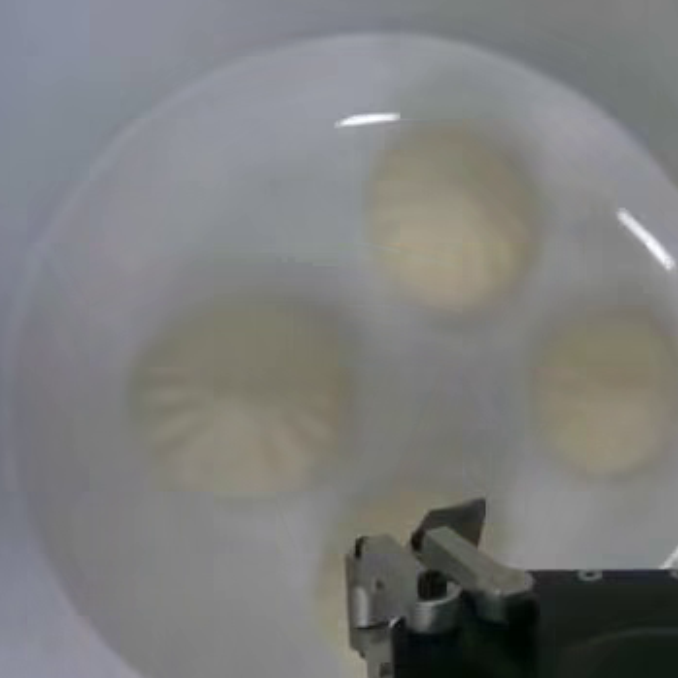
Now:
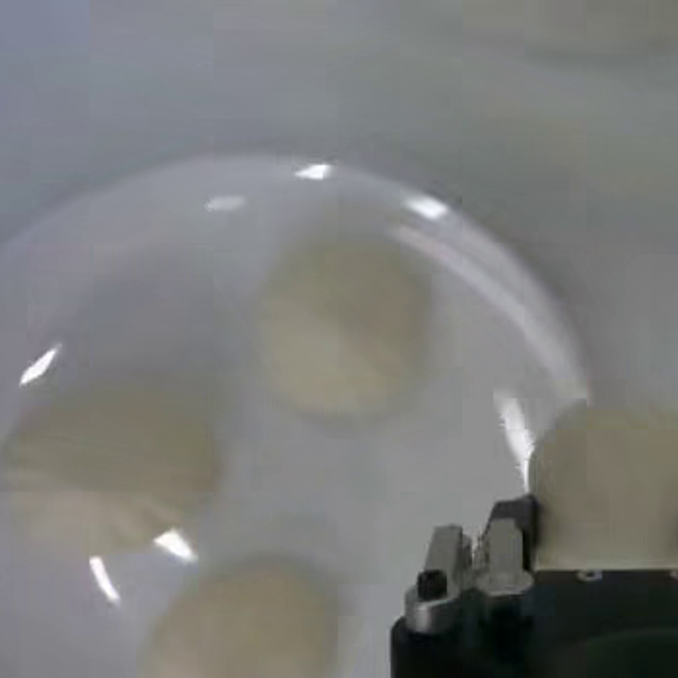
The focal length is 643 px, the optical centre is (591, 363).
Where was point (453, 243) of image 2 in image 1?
[558, 110]
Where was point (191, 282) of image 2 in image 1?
[294, 185]
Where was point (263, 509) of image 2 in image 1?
[409, 425]
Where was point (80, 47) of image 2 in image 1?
out of view
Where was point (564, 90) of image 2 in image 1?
out of view
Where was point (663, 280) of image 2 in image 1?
out of view
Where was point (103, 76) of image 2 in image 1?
out of view
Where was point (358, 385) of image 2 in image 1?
[482, 279]
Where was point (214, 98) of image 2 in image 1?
out of view
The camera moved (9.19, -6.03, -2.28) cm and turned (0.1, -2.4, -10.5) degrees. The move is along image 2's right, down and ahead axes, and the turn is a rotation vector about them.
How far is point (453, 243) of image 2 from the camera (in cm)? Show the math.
In image 1: (558, 110)
Lens distortion: small
Without the rotation = (558, 110) rotated by (-0.1, 2.4, 10.5) degrees = (631, 112)
Disparity in x = 631 - 453 = 178 px
Pixels from centre = 631 - 591 = 40 px
Depth = (focal length * move right - pixels from centre * move ahead) / disparity = (643 * 9.19 - 40 * (-2.28)) / 178 = (5909.17 - (-91.2)) / 178 = 6000.37 / 178 = 33.7 cm
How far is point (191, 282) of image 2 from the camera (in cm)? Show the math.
In image 1: (294, 185)
Lens distortion: small
Without the rotation = (294, 185) rotated by (-0.1, 2.4, 10.5) degrees = (362, 141)
Disparity in x = 362 - 191 = 171 px
Pixels from centre = 362 - 591 = -229 px
Depth = (focal length * move right - pixels from centre * move ahead) / disparity = (643 * 9.19 - (-229) * (-2.28)) / 171 = (5909.17 - 522.12) / 171 = 5387.05 / 171 = 31.5 cm
